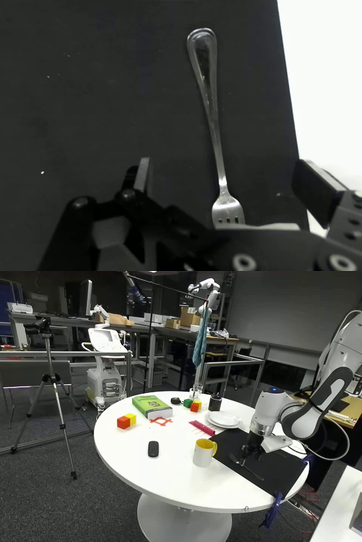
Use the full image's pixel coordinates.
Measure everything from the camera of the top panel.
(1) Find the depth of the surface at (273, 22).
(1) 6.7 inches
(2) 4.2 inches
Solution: 1
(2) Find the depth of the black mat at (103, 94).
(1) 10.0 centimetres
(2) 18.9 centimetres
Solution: 2
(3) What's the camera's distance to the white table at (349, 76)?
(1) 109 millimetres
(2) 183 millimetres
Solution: 2
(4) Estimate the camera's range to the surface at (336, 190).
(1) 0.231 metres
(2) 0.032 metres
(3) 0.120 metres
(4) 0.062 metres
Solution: 3
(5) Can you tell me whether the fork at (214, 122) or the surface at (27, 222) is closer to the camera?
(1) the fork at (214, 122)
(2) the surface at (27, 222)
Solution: 1
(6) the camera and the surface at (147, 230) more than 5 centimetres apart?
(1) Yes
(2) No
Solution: 1
